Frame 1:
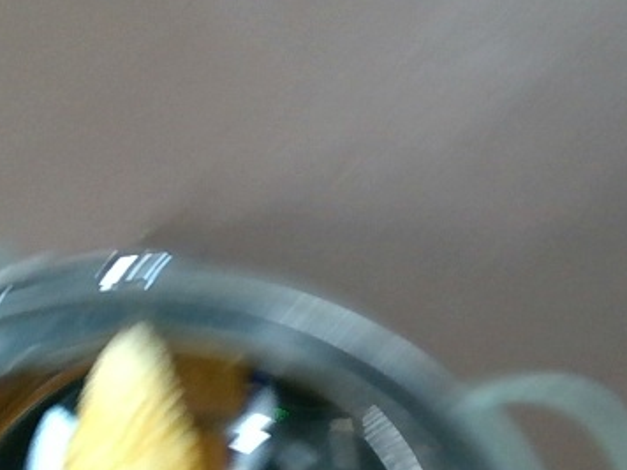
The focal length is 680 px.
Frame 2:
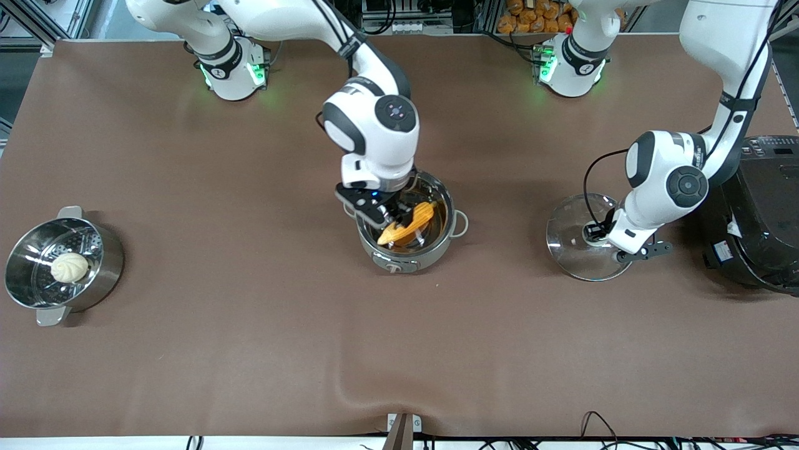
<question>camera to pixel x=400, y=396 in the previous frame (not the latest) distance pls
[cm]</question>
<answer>22.5 centimeters</answer>
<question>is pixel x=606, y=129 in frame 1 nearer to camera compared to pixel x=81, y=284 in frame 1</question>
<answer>no</answer>
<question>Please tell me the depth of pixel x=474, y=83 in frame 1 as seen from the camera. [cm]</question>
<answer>31.1 centimeters</answer>
